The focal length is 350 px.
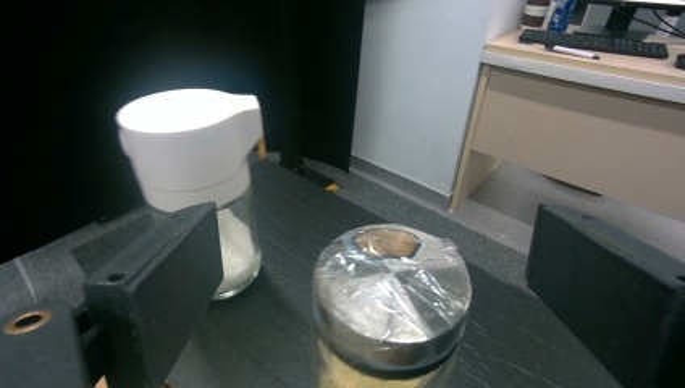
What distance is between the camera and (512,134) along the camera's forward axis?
1.380 metres

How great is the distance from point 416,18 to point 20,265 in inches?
69.14

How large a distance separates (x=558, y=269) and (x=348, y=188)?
1745 millimetres

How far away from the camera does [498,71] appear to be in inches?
51.53

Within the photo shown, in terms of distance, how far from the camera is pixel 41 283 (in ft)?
4.016

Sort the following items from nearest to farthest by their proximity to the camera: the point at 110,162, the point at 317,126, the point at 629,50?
the point at 110,162 < the point at 629,50 < the point at 317,126

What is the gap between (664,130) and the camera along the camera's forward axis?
1067 mm

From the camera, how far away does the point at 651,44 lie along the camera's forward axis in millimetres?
1210

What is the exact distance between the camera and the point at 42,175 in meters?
0.829

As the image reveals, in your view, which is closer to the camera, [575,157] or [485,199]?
[575,157]

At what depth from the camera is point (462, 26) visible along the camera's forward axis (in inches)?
50.71

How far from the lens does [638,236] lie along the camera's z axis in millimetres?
1565

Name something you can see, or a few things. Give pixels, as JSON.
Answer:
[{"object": "white-lidded jar", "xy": [197, 181]}]

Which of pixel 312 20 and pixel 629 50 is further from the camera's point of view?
pixel 312 20

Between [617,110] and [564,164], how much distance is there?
0.812ft

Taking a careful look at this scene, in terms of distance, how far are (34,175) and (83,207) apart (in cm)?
13.4

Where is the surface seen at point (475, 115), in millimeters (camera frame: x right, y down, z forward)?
(545, -322, 1433)

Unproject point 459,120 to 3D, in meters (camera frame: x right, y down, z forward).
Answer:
(0.486, -0.307, 1.457)
